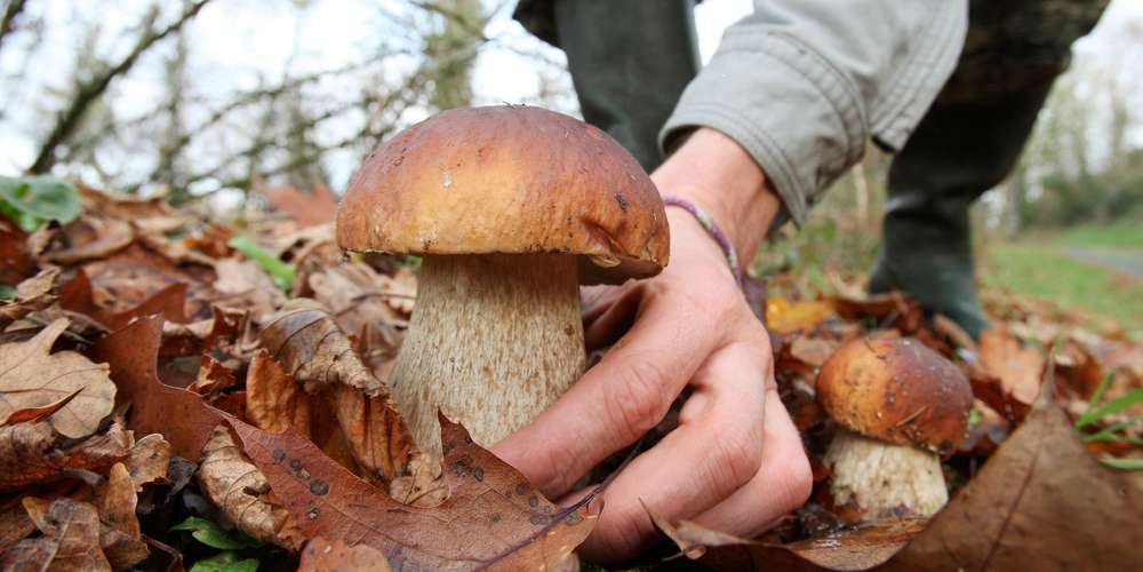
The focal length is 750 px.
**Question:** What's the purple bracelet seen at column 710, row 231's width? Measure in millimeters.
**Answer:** Edge to edge, the purple bracelet seen at column 710, row 231 spans 7 millimeters.

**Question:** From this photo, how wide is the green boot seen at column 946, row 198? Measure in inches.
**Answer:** From the image, the width of the green boot seen at column 946, row 198 is estimated at 4.0 inches.

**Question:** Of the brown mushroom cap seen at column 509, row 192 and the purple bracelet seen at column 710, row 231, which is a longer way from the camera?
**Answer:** In this photo, of the brown mushroom cap seen at column 509, row 192 and the purple bracelet seen at column 710, row 231, the more distant one is the purple bracelet.

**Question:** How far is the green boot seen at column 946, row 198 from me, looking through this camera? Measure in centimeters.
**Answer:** The green boot seen at column 946, row 198 is at a depth of 89.8 centimeters.

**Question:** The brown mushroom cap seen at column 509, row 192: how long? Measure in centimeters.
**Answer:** In real life, the brown mushroom cap seen at column 509, row 192 is about 11.1 centimeters long.

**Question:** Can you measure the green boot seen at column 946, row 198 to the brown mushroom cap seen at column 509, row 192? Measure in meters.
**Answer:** Measured point to point, the green boot seen at column 946, row 198 and the brown mushroom cap seen at column 509, row 192 are 0.797 meters apart.

